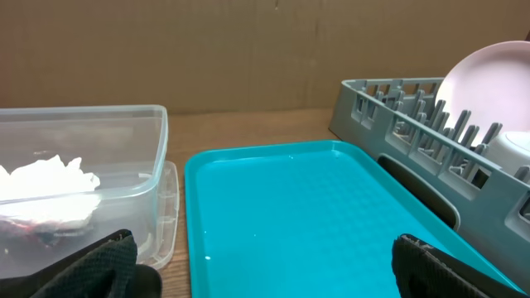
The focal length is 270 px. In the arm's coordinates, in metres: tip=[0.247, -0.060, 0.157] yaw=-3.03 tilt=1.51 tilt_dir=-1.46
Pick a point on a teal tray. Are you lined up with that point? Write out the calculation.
Teal tray: at (301, 212)
Going straight down, the gripper lands: below the image
Error right in the image ≈ 0.060 m
Error up in the image ≈ 0.198 m
Image right, in the arm's axes = (cos(yaw), sin(yaw)) = (cos(-3.03), sin(-3.03)) = (-0.994, -0.111)
Image up, in the arm's axes = (-sin(yaw), cos(yaw)) = (0.111, -0.994)
Move = error right × image right + error up × image up = 0.060 × (-0.994, -0.111) + 0.198 × (0.111, -0.994) = (-0.038, -0.203) m
Target = tip + move = (0.247, -0.060) + (-0.038, -0.203) = (0.209, -0.263) m
Length of the move = √((-0.038)² + (-0.203)²) = 0.207 m
Lined up (within 0.02 m)? 0.207 ≥ 0.02, so no
